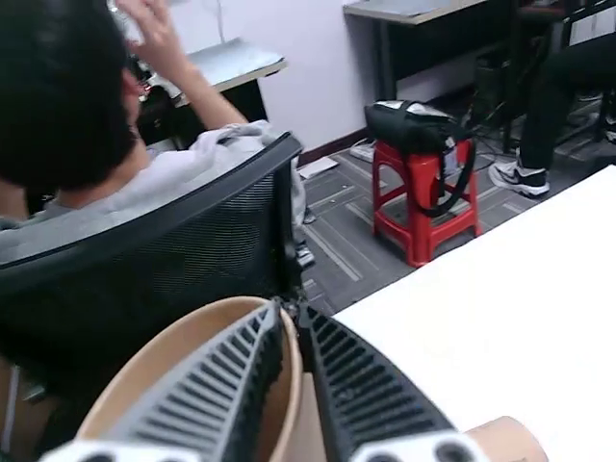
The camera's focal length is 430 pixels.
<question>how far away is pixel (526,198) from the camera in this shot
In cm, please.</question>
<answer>187 cm</answer>
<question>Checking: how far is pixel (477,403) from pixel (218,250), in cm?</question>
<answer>37 cm</answer>
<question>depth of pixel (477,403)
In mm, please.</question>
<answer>402 mm</answer>
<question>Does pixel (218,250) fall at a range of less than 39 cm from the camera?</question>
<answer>Nope</answer>
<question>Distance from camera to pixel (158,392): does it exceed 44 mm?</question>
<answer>Yep</answer>
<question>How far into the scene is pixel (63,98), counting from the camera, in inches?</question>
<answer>17 in</answer>
